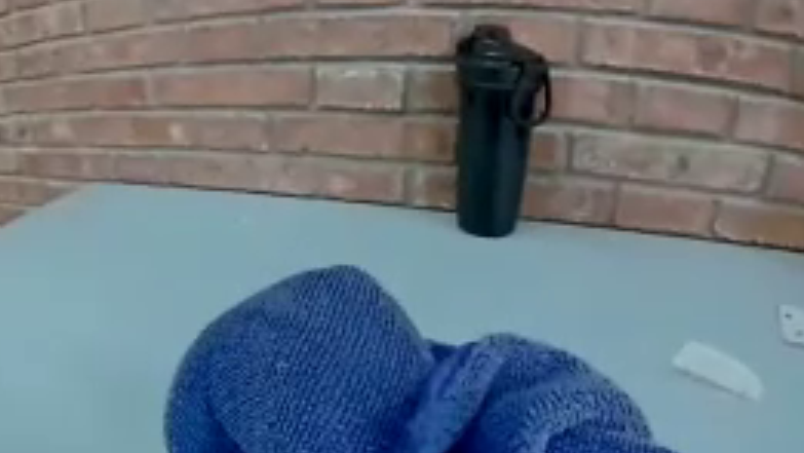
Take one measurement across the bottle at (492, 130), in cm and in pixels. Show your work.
True size ≈ 7.7 cm
Opposite edges: (457, 130), (534, 130)
Size in the image = 534 - 457 = 77 px
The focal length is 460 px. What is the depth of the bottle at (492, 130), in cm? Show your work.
Distance from the camera = focal length * true size / size in the image = 460 * 7.7 / 77 = 46.0 cm
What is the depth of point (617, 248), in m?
0.463
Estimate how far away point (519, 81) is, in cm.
40.1
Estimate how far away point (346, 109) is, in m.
0.555
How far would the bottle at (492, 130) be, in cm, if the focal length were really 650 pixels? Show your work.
Distance from the camera = focal length * true size / size in the image = 650 * 7.7 / 77 = 65.0 cm
